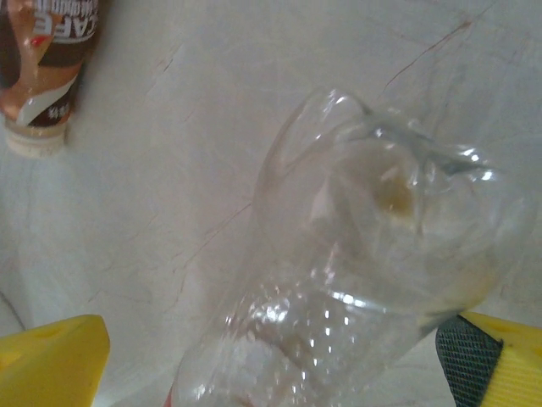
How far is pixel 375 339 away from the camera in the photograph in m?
0.123

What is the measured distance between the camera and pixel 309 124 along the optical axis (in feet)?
0.416

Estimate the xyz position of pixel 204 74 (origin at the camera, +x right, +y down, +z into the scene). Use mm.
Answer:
(-28, -59, 151)

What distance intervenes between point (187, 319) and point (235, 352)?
0.126 feet

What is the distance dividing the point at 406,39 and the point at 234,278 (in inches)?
4.87

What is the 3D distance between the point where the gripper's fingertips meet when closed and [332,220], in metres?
0.049

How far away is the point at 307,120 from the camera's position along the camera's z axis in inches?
4.99

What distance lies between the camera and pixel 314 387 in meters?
0.143

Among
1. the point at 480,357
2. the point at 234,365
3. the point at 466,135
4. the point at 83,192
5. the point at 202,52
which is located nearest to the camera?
the point at 480,357

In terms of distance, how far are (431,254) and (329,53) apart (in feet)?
0.253

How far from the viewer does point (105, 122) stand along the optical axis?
0.201 m

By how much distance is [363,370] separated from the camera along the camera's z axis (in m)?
0.130

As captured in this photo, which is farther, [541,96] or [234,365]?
[234,365]

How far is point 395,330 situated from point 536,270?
0.156 ft

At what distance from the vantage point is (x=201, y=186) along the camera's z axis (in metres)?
0.166

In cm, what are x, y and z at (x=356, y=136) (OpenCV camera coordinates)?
(3.1, -2.4, 11.6)

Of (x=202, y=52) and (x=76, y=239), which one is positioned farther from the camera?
(x=76, y=239)

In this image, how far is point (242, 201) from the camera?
15.3 centimetres

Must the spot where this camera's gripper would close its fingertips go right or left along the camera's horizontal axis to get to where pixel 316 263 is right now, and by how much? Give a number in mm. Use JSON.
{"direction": "right", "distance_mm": 18}

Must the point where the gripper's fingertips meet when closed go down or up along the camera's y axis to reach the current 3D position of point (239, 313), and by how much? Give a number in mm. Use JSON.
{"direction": "down", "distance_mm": 19}

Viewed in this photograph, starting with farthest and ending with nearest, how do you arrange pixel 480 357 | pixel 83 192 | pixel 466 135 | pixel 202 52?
pixel 83 192 → pixel 202 52 → pixel 466 135 → pixel 480 357

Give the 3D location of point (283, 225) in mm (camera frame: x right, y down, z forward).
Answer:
(7, 9, 139)

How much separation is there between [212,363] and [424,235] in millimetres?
136

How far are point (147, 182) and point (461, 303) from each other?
161 mm

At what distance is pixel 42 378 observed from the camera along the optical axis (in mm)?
68

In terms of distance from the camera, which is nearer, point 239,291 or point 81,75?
point 239,291

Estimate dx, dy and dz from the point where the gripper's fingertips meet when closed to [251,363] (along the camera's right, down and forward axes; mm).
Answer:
(-9, 43, 71)
